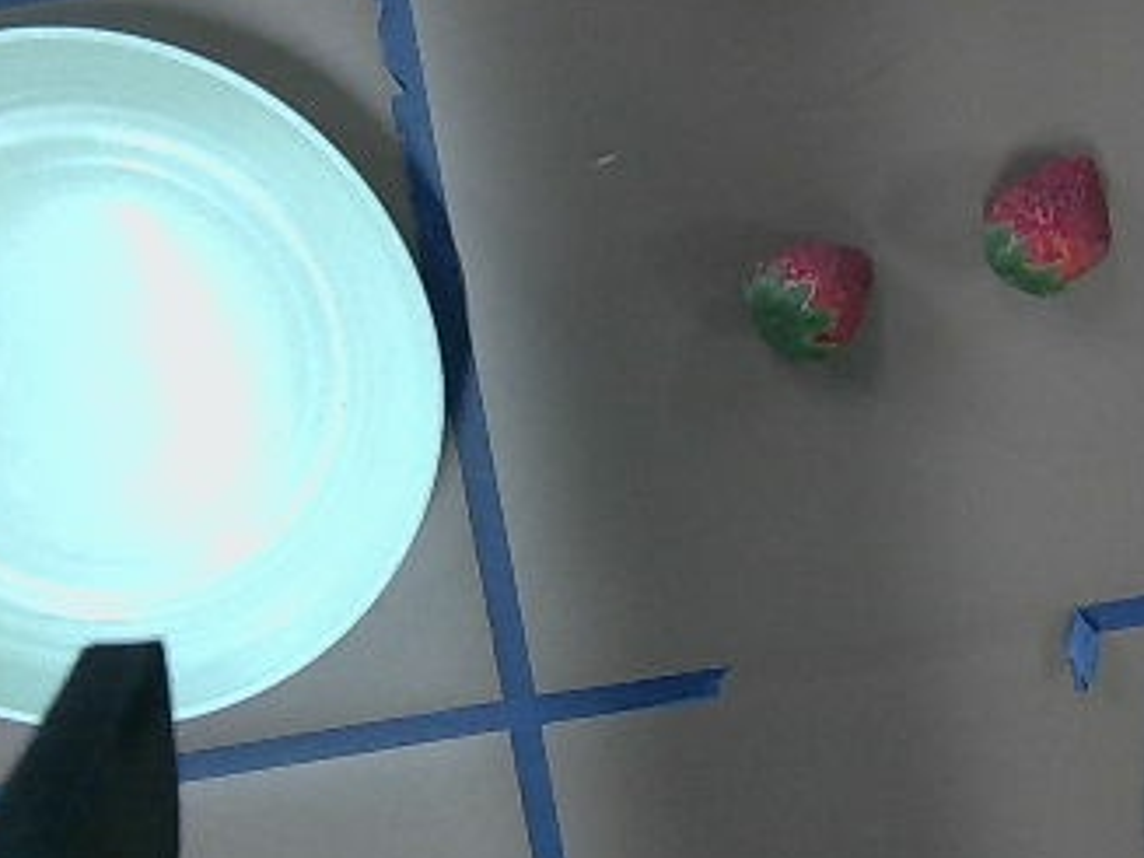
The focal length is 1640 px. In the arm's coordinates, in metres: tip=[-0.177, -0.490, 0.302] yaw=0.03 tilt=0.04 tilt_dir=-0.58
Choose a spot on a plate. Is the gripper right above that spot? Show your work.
Plate: pixel (78, 369)
Spot straight below the gripper: (576, 178)
Error right in the image ≈ -0.140 m
Error up in the image ≈ -0.050 m
Image right, in the arm's axes = (cos(yaw), sin(yaw)) = (cos(0.03), sin(0.03)) = (1.000, 0.030)
Image up, in the arm's axes = (-sin(yaw), cos(yaw)) = (-0.030, 1.000)
Move = error right × image right + error up × image up = -0.140 × (1.000, 0.030) + (-0.050) × (-0.030, 1.000) = (-0.139, -0.054) m
Goal = tip + move = (-0.177, -0.490) + (-0.139, -0.054) = (-0.316, -0.544) m
Distance to move = √((-0.139)² + (-0.054)²) = 0.149 m
Lined up (within 0.02 m)? 0.149 ≥ 0.02, so no
